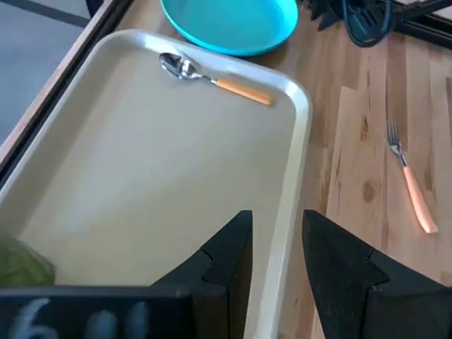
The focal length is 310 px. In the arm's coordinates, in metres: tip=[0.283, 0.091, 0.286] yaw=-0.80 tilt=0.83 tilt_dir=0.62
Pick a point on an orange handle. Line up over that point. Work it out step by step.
Orange handle: at (422, 211)
Where the gripper would land: (224, 297)
Error right in the image ≈ 0.303 m
Error up in the image ≈ 0.128 m
Image right, in the arm's axes = (cos(yaw), sin(yaw)) = (cos(-0.80), sin(-0.80)) = (0.697, -0.717)
Image up, in the arm's axes = (-sin(yaw), cos(yaw)) = (0.717, 0.697)
Move = error right × image right + error up × image up = 0.303 × (0.697, -0.717) + 0.128 × (0.717, 0.697) = (0.303, -0.128) m
Goal = tip + move = (0.283, 0.091) + (0.303, -0.128) = (0.586, -0.037) m
Distance to move = √(0.303² + (-0.128)²) = 0.329 m
Lined up already (within 0.02 m)? 0.329 ≥ 0.02, so no
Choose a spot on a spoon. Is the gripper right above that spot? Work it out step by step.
Spoon: at (177, 65)
Where the gripper would land: (224, 297)
Error right in the image ≈ -0.091 m
Error up in the image ≈ 0.337 m
Image right, in the arm's axes = (cos(yaw), sin(yaw)) = (cos(-0.80), sin(-0.80)) = (0.697, -0.717)
Image up, in the arm's axes = (-sin(yaw), cos(yaw)) = (0.717, 0.697)
Move = error right × image right + error up × image up = -0.091 × (0.697, -0.717) + 0.337 × (0.717, 0.697) = (0.178, 0.300) m
Goal = tip + move = (0.283, 0.091) + (0.178, 0.300) = (0.461, 0.391) m
Distance to move = √(0.178² + 0.300²) = 0.349 m
Lined up (within 0.02 m)? 0.349 ≥ 0.02, so no
